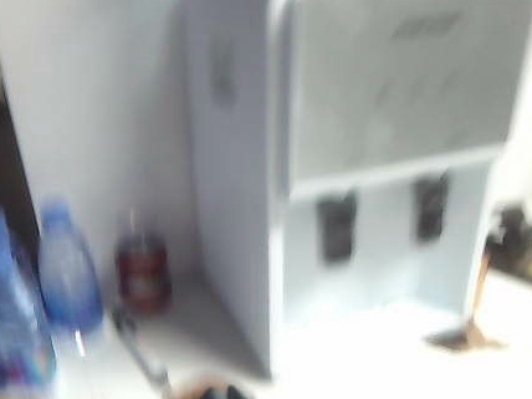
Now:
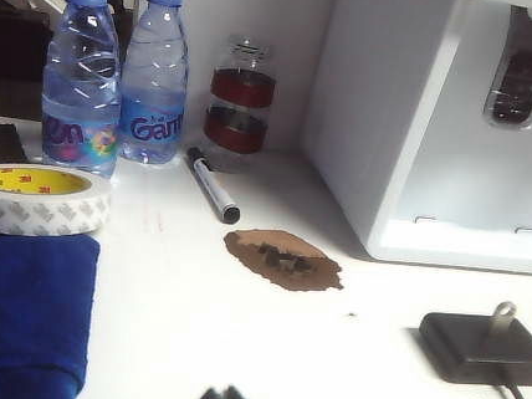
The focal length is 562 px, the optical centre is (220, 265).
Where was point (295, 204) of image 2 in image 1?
[211, 342]
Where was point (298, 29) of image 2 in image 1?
[169, 196]
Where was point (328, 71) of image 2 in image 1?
[203, 223]
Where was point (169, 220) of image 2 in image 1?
out of view
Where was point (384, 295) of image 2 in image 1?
out of view
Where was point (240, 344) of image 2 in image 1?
out of view
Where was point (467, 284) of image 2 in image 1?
[356, 373]
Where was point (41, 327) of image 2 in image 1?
out of view
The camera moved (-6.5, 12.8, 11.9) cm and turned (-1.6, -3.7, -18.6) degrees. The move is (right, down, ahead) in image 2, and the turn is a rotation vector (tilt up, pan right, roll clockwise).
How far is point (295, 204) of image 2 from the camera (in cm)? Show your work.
Same point in image 1: (211, 342)
Lens distortion: small
Without the rotation = (211, 342) rotated by (1.6, 3.7, 18.6) degrees = (225, 325)
Parallax in y = 325 - 204 = 121 px
Pixels from centre = 325 - 265 = 60 px
Depth = (focal length · move down - pixels from centre · move ahead) / parallax = (562 · 12.8 - 60 · 11.9) / 121 = (7193.6 - 714) / 121 = 6479.6 / 121 = 53.6 cm
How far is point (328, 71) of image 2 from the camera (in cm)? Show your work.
Same point in image 1: (203, 223)
Lens distortion: small
Without the rotation = (203, 223) rotated by (1.6, 3.7, 18.6) degrees = (256, 210)
Parallax in y = 210 - 71 = 139 px
Pixels from centre = 210 - 265 = -55 px
Depth = (focal length · move down - pixels from centre · move ahead) / parallax = (562 · 12.8 - (-55) · 11.9) / 139 = (7193.6 - (-654.5)) / 139 = 7848.1 / 139 = 56.5 cm
